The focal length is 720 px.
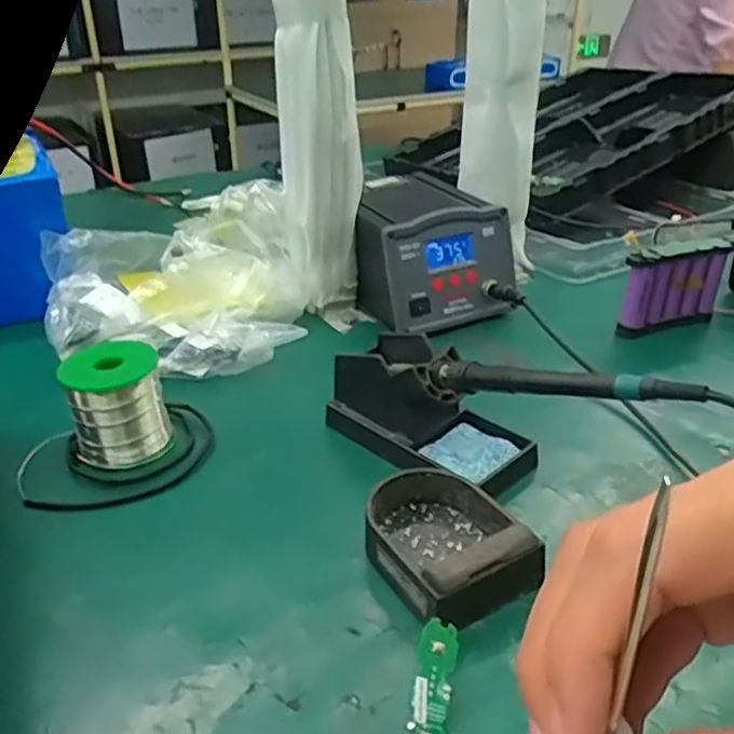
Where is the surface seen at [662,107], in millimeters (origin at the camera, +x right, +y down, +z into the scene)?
(477, -419, 1167)

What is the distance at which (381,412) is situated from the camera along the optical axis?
52.3 cm

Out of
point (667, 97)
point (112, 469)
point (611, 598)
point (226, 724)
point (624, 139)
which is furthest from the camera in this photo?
point (667, 97)

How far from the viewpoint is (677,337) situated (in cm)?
66.5

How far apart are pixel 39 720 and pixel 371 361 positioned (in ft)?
0.944

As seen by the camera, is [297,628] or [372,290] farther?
[372,290]

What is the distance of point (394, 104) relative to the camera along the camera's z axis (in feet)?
7.763

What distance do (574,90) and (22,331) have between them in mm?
1007

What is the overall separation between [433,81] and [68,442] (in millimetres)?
2290

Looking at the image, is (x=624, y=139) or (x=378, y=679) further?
(x=624, y=139)

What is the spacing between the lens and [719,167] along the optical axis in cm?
102.0

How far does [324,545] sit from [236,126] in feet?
8.430

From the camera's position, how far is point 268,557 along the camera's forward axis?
43.9 centimetres

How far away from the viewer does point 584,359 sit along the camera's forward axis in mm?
597

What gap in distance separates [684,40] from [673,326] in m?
1.617

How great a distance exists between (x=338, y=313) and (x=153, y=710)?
447 mm

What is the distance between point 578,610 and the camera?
0.147 m

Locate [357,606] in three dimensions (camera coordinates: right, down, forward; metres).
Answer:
(-0.005, 0.134, 0.405)

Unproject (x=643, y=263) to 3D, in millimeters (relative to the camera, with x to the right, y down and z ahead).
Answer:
(244, -91, 637)

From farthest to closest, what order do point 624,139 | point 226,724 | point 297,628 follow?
point 624,139 → point 297,628 → point 226,724

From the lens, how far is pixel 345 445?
548mm

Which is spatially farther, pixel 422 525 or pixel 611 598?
pixel 422 525

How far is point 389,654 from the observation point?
0.379 metres
